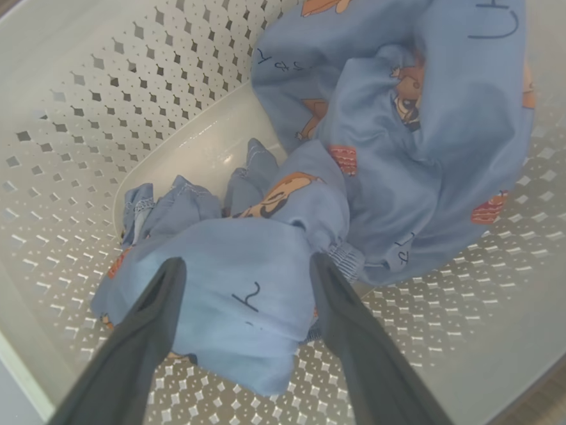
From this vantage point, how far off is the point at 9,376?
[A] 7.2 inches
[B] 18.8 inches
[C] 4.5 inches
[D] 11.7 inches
[C]
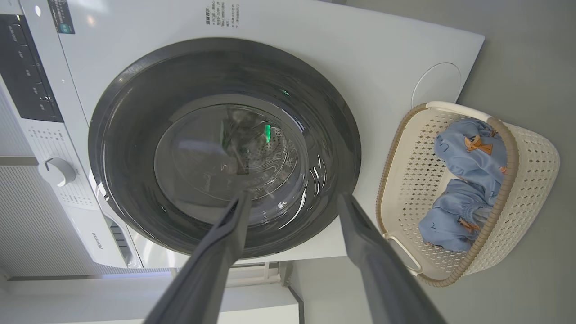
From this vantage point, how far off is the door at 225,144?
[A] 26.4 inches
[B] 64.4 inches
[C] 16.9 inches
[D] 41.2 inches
[C]
